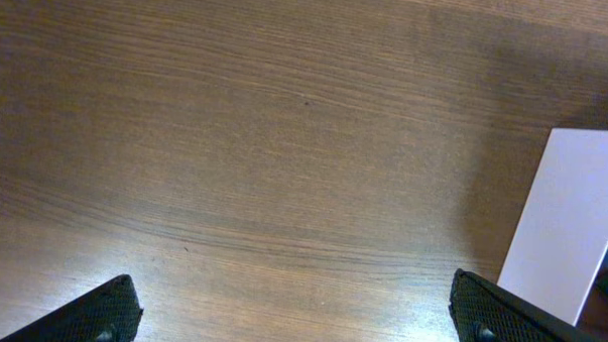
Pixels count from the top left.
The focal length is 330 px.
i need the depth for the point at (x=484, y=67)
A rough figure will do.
Roughly 31 centimetres from the viewpoint.
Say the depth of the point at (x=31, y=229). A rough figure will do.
It's about 34 centimetres away.
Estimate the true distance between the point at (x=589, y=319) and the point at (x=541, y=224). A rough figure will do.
Estimated: 15 centimetres.
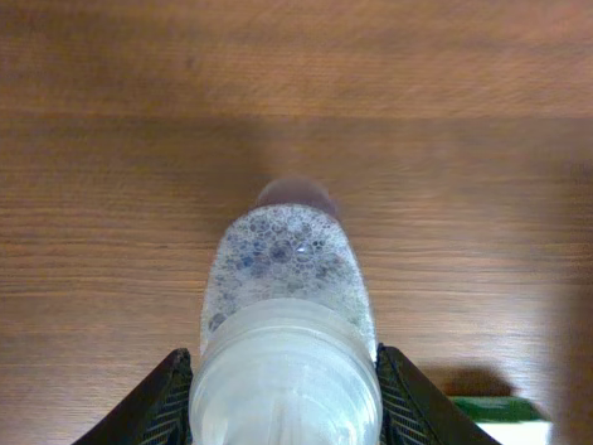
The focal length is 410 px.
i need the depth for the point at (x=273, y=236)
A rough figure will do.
Roughly 11 centimetres from the viewpoint.
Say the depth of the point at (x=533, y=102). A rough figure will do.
It's about 23 centimetres away.
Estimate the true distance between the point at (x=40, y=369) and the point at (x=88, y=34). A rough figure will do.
Estimated: 20 centimetres.
